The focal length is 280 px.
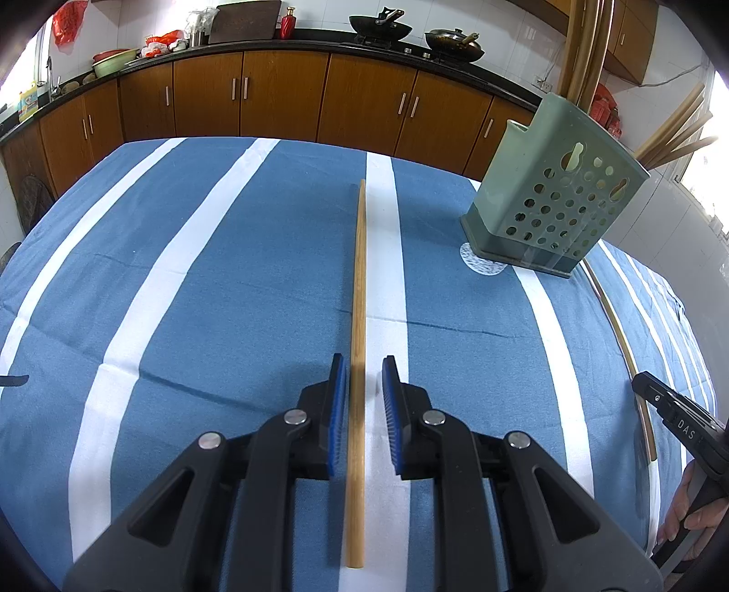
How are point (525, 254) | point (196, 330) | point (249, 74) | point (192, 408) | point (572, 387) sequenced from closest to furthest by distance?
1. point (192, 408)
2. point (196, 330)
3. point (572, 387)
4. point (525, 254)
5. point (249, 74)

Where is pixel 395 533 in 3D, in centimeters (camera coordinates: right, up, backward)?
(1.3, -9.7, -8.4)

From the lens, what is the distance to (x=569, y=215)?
0.172 meters

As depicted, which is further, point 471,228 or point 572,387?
point 471,228

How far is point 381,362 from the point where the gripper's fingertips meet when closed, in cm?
1.0

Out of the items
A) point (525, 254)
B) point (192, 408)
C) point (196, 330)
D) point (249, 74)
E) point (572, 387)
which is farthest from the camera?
point (249, 74)

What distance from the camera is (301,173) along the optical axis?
0.234 metres

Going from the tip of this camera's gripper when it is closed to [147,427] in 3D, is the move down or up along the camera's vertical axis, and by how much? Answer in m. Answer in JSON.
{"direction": "down", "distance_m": 0.023}

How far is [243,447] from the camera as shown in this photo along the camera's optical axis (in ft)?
0.221

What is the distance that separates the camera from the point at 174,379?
104 millimetres

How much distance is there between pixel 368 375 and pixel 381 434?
0.095 feet

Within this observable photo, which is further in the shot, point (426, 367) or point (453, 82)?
point (453, 82)

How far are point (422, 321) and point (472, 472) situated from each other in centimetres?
10.6

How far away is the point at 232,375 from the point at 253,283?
5.6 centimetres

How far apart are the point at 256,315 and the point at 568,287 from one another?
0.267 meters

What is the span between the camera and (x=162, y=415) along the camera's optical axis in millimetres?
92

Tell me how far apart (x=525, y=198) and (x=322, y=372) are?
17.5 cm

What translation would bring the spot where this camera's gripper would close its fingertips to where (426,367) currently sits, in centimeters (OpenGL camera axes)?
(3.2, -0.1, -0.8)

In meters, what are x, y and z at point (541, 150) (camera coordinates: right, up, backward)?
(0.113, 0.094, -0.134)

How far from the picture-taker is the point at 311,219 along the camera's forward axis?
0.637ft

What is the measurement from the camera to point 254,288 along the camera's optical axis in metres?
0.146

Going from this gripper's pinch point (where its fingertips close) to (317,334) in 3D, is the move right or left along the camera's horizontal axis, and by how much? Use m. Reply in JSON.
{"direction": "left", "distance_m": 0.023}

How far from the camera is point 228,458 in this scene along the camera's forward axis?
6.0cm

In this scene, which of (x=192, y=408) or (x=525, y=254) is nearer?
(x=192, y=408)

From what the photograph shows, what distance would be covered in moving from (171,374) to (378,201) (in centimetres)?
19.7

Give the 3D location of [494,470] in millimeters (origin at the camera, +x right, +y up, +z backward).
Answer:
(37, -49, -62)

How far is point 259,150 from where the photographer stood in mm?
254
